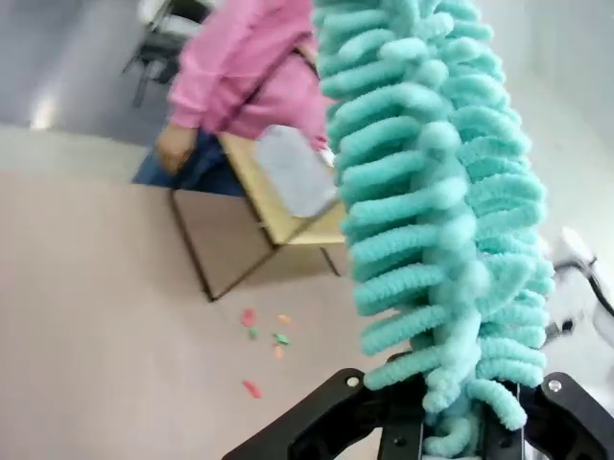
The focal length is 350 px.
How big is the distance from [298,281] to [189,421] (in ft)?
1.33

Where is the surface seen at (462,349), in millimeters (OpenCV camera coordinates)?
(39, 27, 83)

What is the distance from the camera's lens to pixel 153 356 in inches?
15.45

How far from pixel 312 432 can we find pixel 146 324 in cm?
40.0

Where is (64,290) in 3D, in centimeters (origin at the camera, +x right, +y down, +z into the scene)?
(-29.3, 5.1, 33.3)

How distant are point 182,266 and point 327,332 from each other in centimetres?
33.3

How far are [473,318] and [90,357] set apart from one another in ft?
1.27

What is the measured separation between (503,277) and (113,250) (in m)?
0.47

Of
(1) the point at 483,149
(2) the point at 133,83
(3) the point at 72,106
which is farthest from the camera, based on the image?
(2) the point at 133,83

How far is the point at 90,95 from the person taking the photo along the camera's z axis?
1.40 m

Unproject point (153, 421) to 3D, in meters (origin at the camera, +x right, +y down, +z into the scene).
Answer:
(-0.185, 0.200, 0.335)

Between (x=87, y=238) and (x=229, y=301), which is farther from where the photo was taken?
(x=229, y=301)

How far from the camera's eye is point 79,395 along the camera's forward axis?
278 millimetres

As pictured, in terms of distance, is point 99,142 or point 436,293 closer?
point 436,293

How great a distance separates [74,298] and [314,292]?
19.77 inches

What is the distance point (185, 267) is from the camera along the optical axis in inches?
20.66

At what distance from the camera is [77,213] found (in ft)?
1.33

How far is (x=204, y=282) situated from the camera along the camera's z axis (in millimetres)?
538

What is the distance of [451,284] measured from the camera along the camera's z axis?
3.46 inches

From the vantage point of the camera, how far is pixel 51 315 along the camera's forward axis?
301 millimetres

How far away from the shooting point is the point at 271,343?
578 mm

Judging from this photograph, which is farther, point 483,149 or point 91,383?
point 91,383

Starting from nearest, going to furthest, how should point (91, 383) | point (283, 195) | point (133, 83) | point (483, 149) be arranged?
point (483, 149) < point (91, 383) < point (283, 195) < point (133, 83)
